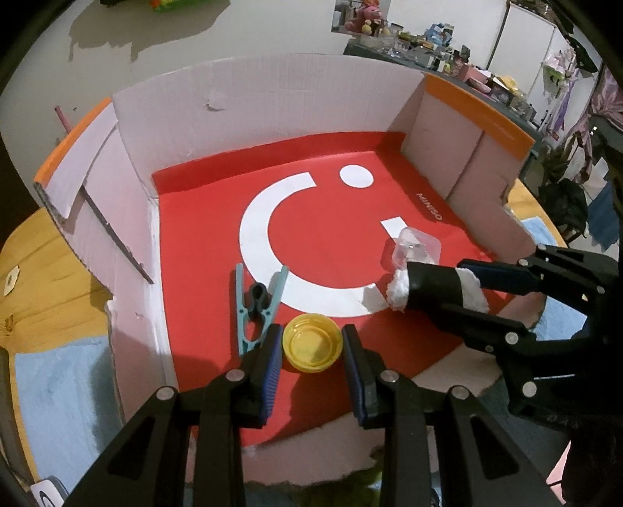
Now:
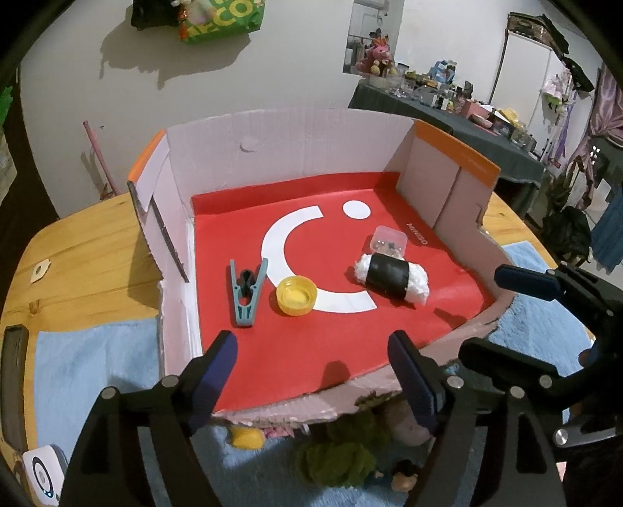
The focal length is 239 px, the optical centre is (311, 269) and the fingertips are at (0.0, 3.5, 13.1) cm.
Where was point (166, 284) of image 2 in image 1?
[116, 300]
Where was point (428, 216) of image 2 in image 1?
[440, 186]
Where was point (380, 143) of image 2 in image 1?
[382, 97]
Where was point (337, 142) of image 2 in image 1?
[330, 94]
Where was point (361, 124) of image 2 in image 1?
[359, 74]
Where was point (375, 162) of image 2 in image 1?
[376, 120]
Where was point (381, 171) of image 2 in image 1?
[383, 130]
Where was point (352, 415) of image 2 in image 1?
[365, 471]
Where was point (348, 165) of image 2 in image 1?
[342, 123]
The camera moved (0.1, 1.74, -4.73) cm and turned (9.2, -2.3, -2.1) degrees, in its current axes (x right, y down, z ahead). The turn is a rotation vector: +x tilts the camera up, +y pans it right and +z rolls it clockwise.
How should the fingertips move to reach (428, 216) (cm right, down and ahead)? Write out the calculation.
Same point in image 1: (440, 186)
Lens distortion: too large to triangulate
Depth by eye ≈ 26.3 cm
Right of the camera ≈ 14.3 cm
Down from the camera ≈ -6.4 cm
From the fingertips = (right, down, depth) - fingertips = (14.3, -6.4, 26.3) - (0.0, 3.5, 13.1) = (14.3, -9.9, 13.2) cm
Between the fingers? no
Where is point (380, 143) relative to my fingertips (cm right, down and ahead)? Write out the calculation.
Same point in image 1: (382, 97)
Lens distortion: too large to triangulate
Depth by eye ≈ 24.6 cm
Right of the camera ≈ 8.1 cm
Down from the camera ≈ -14.8 cm
From the fingertips = (right, down, depth) - fingertips = (8.1, -14.8, 24.6) - (0.0, 3.5, 13.1) = (8.1, -18.3, 11.5) cm
Between the fingers? no
